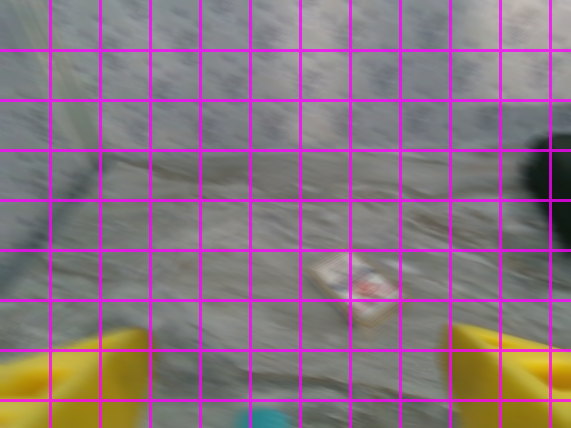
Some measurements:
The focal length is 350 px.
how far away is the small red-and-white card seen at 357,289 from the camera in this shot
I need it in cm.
33.5

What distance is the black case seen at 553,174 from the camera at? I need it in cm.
39.8

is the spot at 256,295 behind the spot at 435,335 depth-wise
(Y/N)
Y

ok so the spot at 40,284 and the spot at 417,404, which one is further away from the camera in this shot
spot at 40,284

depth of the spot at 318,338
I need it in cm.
31.8

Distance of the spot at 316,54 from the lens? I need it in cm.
50.8

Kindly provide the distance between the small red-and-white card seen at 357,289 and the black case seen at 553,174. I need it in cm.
27.4

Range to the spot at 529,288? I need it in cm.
34.2

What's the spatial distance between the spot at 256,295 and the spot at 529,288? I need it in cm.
27.2

